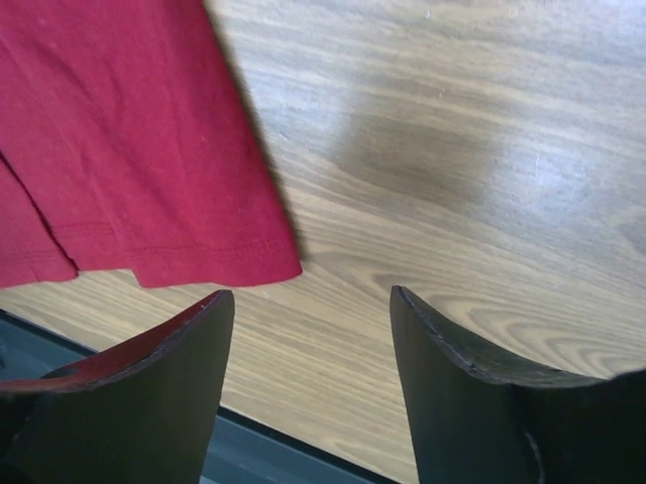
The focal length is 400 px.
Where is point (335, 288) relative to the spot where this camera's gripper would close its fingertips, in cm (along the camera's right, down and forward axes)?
(1.1, 0.5, 7.1)

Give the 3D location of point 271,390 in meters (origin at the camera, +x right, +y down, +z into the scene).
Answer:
(-0.040, 0.108, 0.294)

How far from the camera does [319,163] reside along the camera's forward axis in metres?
0.181

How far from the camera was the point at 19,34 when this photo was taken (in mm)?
183

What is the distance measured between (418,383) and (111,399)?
0.242 ft

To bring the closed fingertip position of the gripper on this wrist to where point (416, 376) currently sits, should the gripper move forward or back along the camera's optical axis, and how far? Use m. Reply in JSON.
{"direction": "back", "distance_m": 0.042}

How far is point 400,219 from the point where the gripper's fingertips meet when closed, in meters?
0.062

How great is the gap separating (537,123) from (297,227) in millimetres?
116

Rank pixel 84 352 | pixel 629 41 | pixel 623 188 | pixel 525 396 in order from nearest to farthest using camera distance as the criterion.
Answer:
pixel 525 396, pixel 629 41, pixel 623 188, pixel 84 352

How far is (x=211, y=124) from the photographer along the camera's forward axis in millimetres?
172

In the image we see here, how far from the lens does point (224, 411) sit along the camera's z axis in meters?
0.334

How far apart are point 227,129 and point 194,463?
128 mm

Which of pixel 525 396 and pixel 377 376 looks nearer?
pixel 525 396

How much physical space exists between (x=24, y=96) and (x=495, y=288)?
0.857ft

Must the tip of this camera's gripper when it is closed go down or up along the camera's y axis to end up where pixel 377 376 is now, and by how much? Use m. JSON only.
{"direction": "down", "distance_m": 0.063}

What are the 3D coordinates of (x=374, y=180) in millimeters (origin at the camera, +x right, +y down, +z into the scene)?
(22, -28, 178)

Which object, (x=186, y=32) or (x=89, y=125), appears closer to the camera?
(x=186, y=32)

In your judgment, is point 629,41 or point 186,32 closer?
point 629,41

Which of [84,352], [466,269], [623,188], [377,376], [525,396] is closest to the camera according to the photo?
[525,396]

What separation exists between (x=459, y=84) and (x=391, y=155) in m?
0.038

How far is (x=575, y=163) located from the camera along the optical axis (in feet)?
0.487

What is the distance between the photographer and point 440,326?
0.101 m

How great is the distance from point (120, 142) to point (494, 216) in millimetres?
184

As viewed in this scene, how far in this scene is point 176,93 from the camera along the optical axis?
17.2 centimetres

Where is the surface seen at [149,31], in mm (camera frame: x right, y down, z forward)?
(-73, -89, 164)

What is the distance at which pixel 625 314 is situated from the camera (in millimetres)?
175

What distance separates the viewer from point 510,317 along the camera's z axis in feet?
0.640
